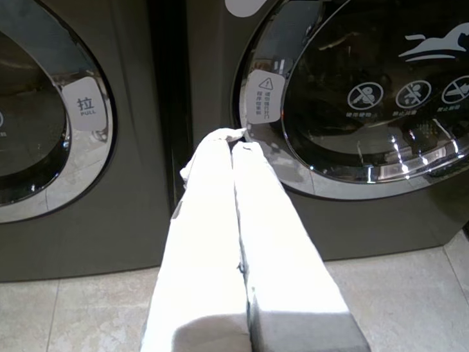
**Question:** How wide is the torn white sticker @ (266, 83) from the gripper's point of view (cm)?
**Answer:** around 5.5 cm

